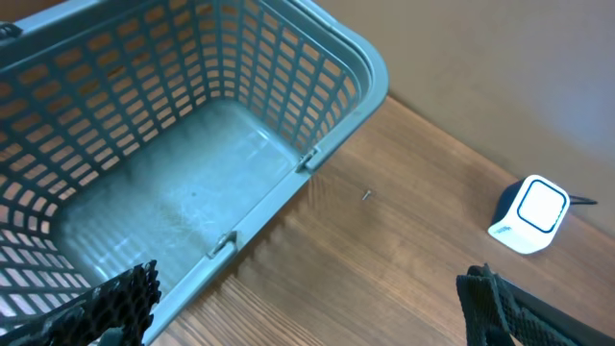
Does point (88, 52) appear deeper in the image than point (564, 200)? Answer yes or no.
No
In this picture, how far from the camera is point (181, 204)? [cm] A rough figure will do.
49 cm
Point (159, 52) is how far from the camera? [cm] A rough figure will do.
42 cm
